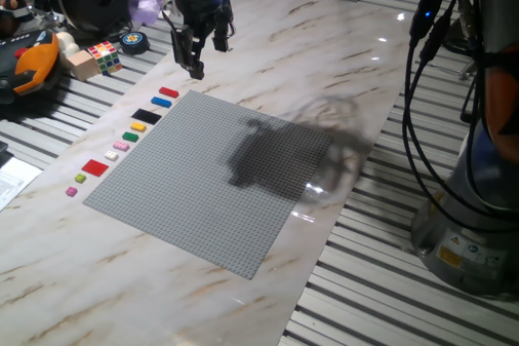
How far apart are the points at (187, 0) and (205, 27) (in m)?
0.055
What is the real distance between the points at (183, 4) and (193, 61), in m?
0.090
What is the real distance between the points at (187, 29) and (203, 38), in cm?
3.5
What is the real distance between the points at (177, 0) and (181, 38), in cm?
5.6
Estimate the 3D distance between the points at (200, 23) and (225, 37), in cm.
9.1
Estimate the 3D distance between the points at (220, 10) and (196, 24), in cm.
10.2
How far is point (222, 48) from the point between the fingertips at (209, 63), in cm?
4.3
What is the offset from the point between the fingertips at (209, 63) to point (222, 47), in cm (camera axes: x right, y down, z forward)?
1.9, -3.2, 2.1
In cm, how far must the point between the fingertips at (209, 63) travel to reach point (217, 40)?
4.7
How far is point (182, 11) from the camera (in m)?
0.722
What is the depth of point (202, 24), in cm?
74.5
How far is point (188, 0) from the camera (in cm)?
70.1
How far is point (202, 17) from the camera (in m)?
0.743
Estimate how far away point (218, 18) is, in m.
0.777
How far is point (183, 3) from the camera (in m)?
0.709
